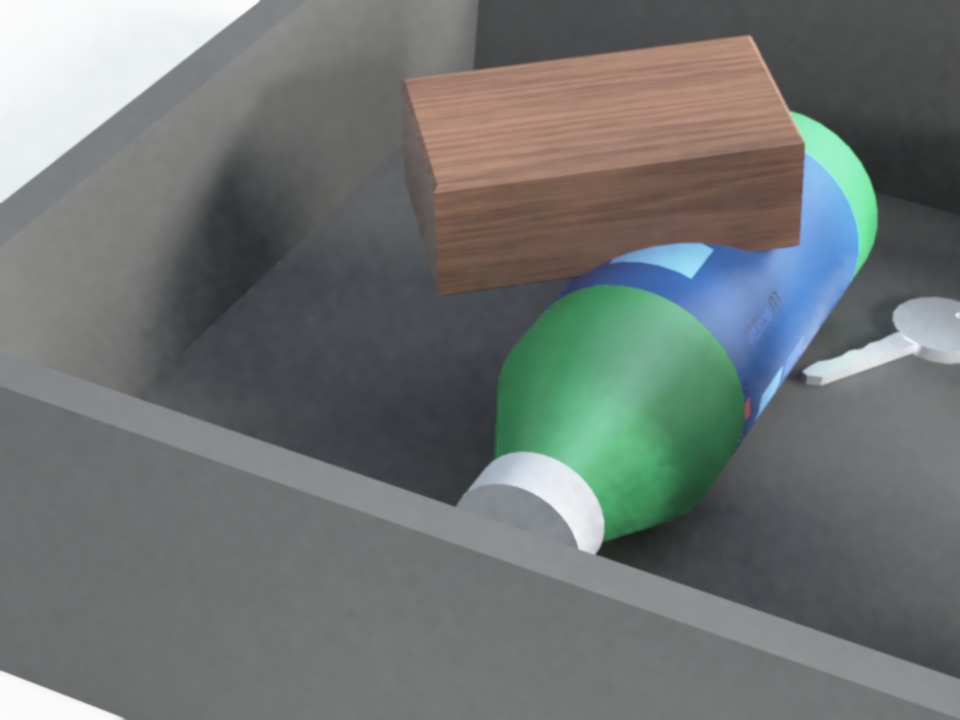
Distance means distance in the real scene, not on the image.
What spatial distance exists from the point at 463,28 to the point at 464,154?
0.177 meters

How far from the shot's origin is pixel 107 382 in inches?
24.58

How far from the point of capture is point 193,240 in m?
0.645

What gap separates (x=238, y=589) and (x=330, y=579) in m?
0.023

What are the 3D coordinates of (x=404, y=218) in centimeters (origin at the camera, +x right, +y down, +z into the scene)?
(-2.1, -3.9, 71.9)

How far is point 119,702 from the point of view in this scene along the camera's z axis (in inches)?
21.60

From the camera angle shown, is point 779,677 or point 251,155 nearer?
point 779,677

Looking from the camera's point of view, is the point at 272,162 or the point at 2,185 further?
the point at 2,185

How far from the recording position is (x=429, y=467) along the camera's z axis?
62.5 centimetres

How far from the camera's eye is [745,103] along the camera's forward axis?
2.008ft

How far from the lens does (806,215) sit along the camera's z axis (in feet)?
2.099

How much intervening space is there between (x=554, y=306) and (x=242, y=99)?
0.333 ft

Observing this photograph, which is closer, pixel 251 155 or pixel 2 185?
pixel 251 155

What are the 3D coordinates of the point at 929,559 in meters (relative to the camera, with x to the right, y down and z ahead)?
(0.104, 0.046, 0.609)

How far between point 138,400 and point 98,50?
0.982ft

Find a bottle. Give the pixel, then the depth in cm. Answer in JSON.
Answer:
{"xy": [665, 366], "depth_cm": 57.8}

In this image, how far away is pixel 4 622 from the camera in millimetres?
552

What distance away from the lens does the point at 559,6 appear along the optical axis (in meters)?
0.763
